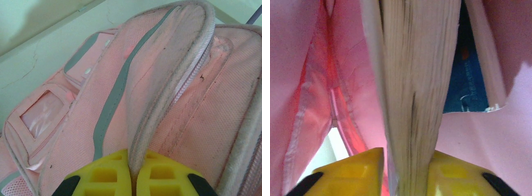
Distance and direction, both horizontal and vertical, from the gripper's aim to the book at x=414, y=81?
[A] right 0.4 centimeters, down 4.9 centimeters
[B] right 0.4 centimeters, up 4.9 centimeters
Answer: [B]
